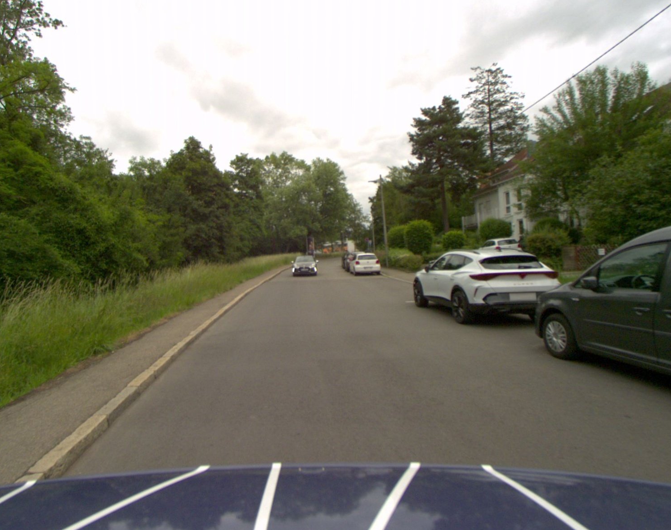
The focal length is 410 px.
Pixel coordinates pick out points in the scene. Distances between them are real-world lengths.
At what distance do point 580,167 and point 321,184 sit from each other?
174 ft

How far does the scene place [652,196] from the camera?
10.9 m

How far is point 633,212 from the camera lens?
1201 centimetres

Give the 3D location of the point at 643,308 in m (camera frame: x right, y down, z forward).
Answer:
(2.99, 0.43, 4.59)

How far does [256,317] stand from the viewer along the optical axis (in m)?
10.8

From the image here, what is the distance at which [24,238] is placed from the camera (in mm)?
9536

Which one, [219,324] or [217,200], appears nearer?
[219,324]

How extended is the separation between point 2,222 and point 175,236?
10711 millimetres

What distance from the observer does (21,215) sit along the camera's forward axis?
11.4m

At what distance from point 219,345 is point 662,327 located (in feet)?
20.2

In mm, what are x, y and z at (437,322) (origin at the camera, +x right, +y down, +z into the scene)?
(2065, 1231, 9183)

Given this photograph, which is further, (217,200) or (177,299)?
(217,200)

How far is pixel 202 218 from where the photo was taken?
27949 mm

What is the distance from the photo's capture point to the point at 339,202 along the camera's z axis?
73.4 meters

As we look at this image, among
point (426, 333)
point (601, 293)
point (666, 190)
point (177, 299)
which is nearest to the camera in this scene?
point (601, 293)

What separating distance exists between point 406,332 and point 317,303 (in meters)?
5.04

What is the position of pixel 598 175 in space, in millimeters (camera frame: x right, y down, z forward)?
(7150, -2502, 12593)

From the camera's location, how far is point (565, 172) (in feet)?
90.6

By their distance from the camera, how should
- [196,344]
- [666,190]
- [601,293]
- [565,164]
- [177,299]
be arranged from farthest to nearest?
[565,164], [177,299], [666,190], [196,344], [601,293]

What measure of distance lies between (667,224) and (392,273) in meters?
15.7

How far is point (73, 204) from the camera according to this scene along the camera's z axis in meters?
11.9

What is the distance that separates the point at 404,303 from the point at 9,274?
1058cm

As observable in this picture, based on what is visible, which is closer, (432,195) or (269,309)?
(269,309)
